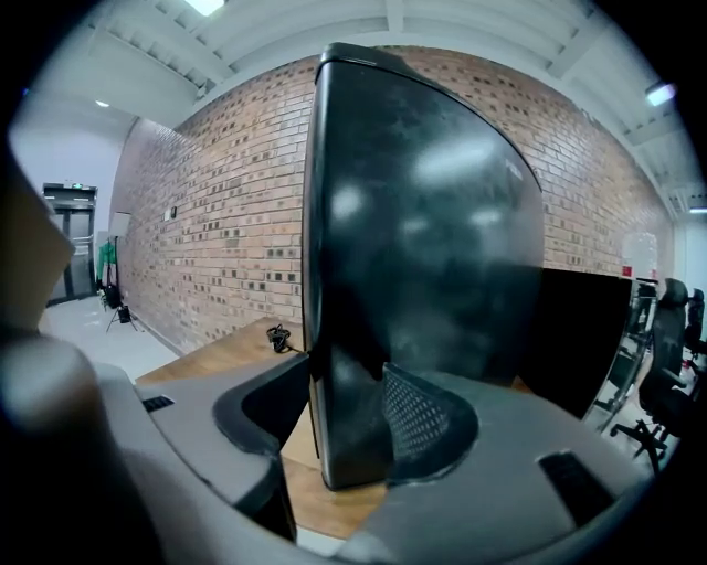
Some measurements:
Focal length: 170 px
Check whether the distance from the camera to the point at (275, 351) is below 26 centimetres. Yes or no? No
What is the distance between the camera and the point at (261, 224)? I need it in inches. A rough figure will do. It's 32 inches away.
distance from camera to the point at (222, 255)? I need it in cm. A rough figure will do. Close to 88 centimetres.
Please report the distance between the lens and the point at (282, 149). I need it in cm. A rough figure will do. 73 centimetres or so.
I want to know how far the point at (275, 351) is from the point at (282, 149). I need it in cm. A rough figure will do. Somewhere around 96 centimetres.
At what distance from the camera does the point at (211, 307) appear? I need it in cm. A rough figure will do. Close to 96 centimetres.
